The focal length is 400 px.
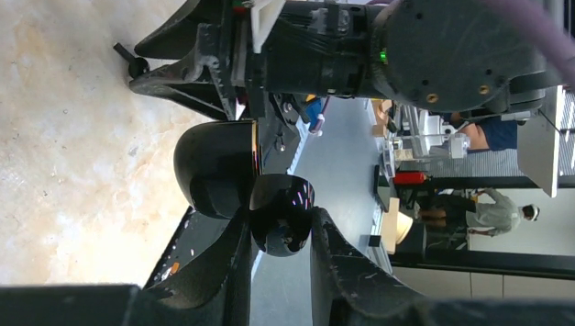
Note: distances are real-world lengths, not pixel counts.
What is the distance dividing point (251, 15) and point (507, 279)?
462.3 cm

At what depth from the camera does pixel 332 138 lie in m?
0.691

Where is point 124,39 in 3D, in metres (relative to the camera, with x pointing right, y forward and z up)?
(-0.121, 0.291, 0.092)

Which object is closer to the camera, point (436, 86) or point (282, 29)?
point (436, 86)

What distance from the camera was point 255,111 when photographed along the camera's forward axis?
254mm

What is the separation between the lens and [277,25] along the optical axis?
0.755 feet

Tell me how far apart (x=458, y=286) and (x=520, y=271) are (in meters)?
0.613

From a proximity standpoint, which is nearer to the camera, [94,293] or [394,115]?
[94,293]

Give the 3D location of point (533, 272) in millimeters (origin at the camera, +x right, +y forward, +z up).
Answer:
(2464, 3954, -1094)

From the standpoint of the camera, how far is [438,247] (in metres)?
4.283

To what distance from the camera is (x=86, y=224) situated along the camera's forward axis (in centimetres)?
25.9

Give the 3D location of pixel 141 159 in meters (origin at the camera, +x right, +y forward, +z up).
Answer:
(-0.112, 0.304, 0.003)

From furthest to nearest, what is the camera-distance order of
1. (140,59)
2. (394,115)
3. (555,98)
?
(394,115) → (555,98) → (140,59)

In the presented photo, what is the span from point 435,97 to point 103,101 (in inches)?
8.61

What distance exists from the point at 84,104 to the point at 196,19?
9.3 centimetres

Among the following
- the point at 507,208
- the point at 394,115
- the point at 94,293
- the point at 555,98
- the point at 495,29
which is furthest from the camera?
the point at 507,208

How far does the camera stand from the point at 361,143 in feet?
2.788

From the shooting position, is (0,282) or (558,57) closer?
(558,57)

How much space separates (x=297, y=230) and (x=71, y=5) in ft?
0.743

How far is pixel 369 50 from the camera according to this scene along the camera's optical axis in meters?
0.219

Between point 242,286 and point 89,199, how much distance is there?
0.204 m

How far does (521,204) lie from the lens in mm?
4269

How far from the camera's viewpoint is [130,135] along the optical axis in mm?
295
